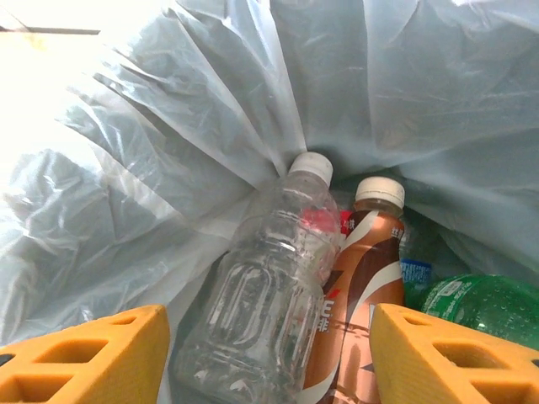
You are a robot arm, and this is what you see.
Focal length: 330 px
Suppose the picture is rotated 360 degrees. Which side of the gripper would the white cap at x=384, y=188 then be on, right or left?
Answer: right
Which sits closer to the frame's left border: the crushed green bottle at x=498, y=306 or the white cap at x=384, y=188?
Answer: the white cap
Is the claim 'the white cap at x=384, y=188 is nearer the camera than the crushed green bottle at x=498, y=306' true?
Answer: no
If the image were displayed upside down on a monitor, which of the white cap at x=384, y=188 or the crushed green bottle at x=498, y=306 would a viewer see further up the screen?
Answer: the crushed green bottle
